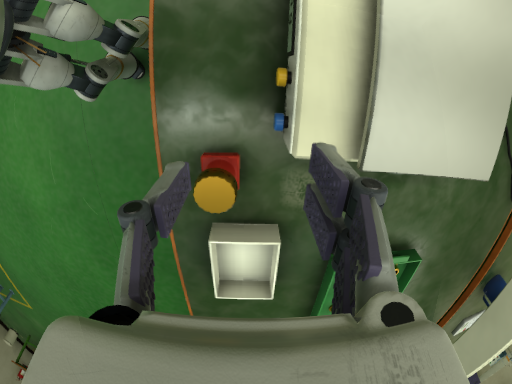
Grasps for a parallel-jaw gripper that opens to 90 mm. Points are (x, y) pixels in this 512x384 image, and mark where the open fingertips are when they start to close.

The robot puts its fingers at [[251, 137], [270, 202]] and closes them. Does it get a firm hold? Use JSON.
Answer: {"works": false, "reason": "misses"}

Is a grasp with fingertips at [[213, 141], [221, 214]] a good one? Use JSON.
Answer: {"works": true}

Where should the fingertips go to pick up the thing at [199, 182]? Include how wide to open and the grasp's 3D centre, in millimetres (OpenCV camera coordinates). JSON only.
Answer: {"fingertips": [[189, 172], [247, 188]], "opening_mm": 66, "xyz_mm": [-41, -13, 263]}

